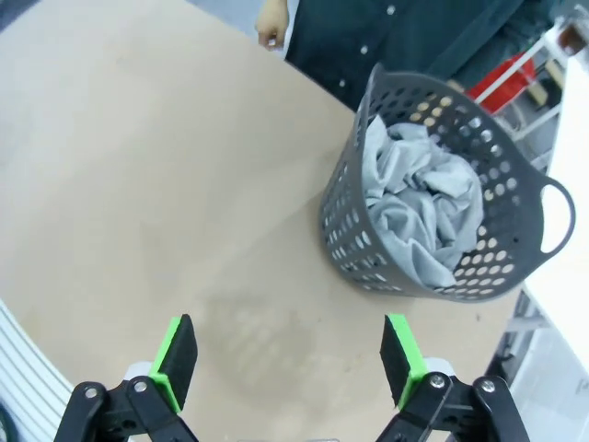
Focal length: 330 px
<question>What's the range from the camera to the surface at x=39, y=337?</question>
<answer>About 348 mm.</answer>
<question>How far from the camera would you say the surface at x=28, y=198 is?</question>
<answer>About 387 mm.</answer>
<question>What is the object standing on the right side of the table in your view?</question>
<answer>It is a grey plastic basket with holes in its sides.</answer>
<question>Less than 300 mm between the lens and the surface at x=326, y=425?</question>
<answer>No.</answer>
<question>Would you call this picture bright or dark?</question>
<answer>Bright</answer>
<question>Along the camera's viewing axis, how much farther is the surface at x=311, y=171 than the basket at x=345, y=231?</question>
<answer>About 151 mm.</answer>
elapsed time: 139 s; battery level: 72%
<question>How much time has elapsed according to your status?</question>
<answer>The elapsed time is 139 seconds.</answer>
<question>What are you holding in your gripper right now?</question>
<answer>Nothing, it's empty</answer>
